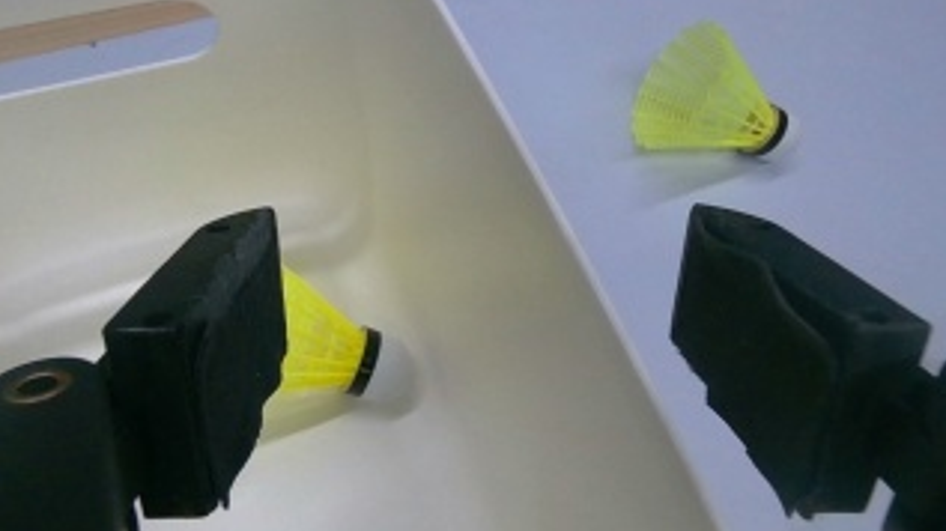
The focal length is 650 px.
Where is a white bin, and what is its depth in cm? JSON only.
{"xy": [484, 508], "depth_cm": 24.4}
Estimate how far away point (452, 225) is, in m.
0.20
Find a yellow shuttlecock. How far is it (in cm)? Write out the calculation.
Location: (702, 105)
Edge pixels: (708, 148), (715, 26)
Span in the image = √((715 − 708)² + (148 − 26)²) = 122 px
Actual span ≈ 5.7 cm
Depth = focal length × actual span / span in the image = 650 × 5.7 / 122 = 30.4 cm
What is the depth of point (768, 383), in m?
0.08
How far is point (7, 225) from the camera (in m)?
0.23
